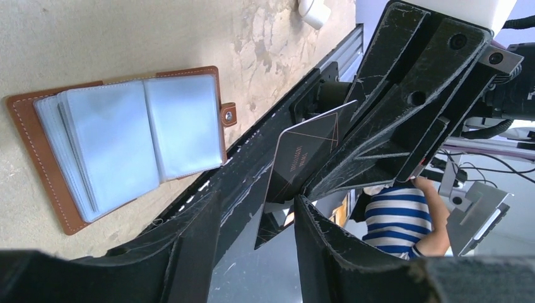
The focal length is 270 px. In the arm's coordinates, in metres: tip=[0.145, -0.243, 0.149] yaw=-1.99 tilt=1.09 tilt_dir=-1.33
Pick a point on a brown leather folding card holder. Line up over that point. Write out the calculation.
Brown leather folding card holder: at (120, 141)
Where the gripper would land: (257, 198)
Gap right in the image ≈ -0.002 m
Gap up in the image ≈ 0.016 m
Image right, in the arm's axes = (cos(yaw), sin(yaw)) = (cos(-1.99), sin(-1.99)) = (-0.407, -0.913)
Image up, in the arm's axes = (-sin(yaw), cos(yaw)) = (0.913, -0.407)
Move = gap right × image right + gap up × image up = -0.002 × (-0.407, -0.913) + 0.016 × (0.913, -0.407) = (0.015, -0.005) m
Target = tip + move = (0.145, -0.243) + (0.015, -0.005) = (0.160, -0.248) m
Length of the move = √(0.015² + (-0.005)²) = 0.016 m
Lined up before the move (within 0.02 m)? 0.016 < 0.02, so yes
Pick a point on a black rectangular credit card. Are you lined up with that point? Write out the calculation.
Black rectangular credit card: at (302, 154)
Where the gripper would land: (257, 198)
Gap right in the image ≈ 0.009 m
Gap up in the image ≈ 0.027 m
Image right, in the arm's axes = (cos(yaw), sin(yaw)) = (cos(-1.99), sin(-1.99)) = (-0.407, -0.913)
Image up, in the arm's axes = (-sin(yaw), cos(yaw)) = (0.913, -0.407)
Move = gap right × image right + gap up × image up = 0.009 × (-0.407, -0.913) + 0.027 × (0.913, -0.407) = (0.021, -0.019) m
Target = tip + move = (0.145, -0.243) + (0.021, -0.019) = (0.166, -0.262) m
Length of the move = √(0.021² + (-0.019)²) = 0.028 m
Lined up (within 0.02 m)? 0.028 ≥ 0.02, so no
